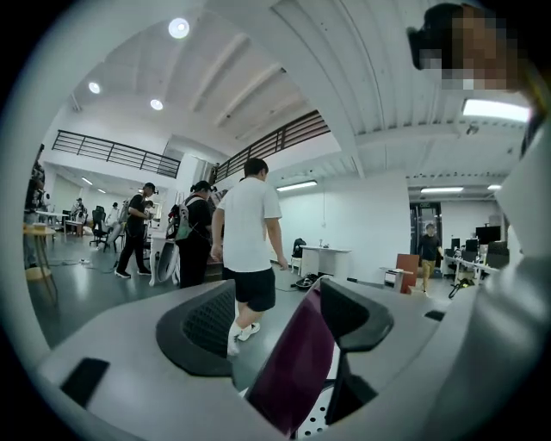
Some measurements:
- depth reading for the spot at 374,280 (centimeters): 221
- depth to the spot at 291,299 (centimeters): 181
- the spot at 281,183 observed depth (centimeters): 389
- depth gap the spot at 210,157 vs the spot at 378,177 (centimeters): 359
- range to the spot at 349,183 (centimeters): 286
